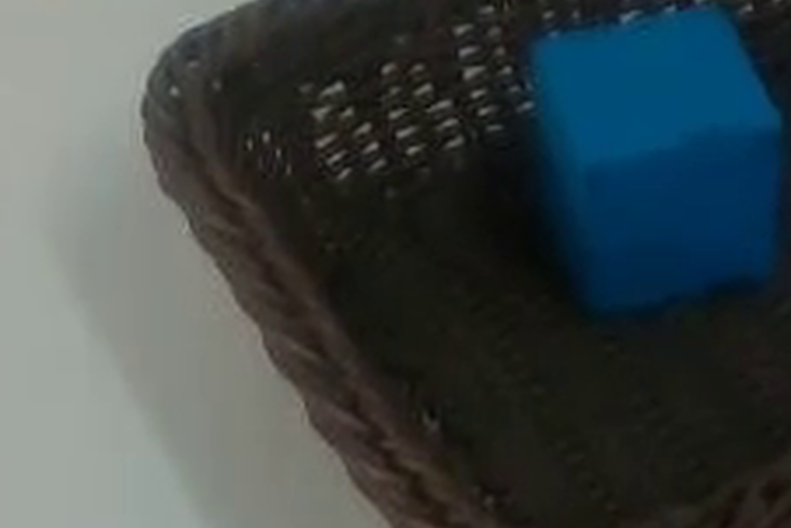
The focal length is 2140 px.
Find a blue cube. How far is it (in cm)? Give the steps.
Pixel: (659, 120)
Opposite edges: (635, 23), (688, 297)
Apparent span = √((688 − 635)² + (297 − 23)²) = 279 px
Physical span ≈ 6.8 cm
Depth = focal length × physical span ÷ apparent span = 2140 × 6.8 ÷ 279 = 52.2 cm
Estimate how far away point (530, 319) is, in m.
0.542
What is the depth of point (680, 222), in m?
0.521
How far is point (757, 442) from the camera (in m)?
0.521
